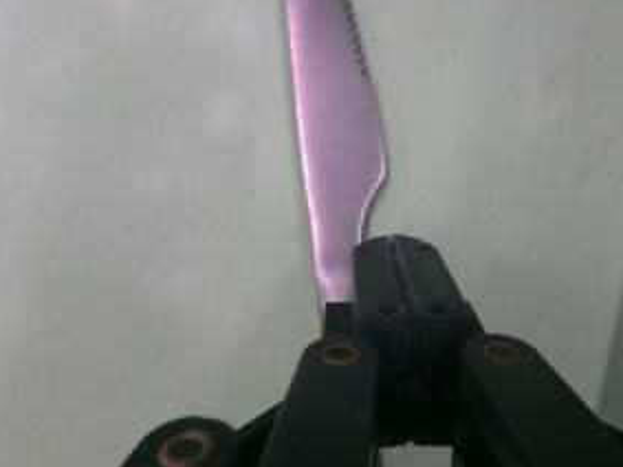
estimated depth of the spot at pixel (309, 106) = 13 cm
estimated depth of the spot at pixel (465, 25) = 13 cm
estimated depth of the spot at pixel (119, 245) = 13 cm
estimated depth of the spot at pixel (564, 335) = 12 cm
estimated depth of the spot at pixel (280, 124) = 13 cm
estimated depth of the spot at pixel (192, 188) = 13 cm
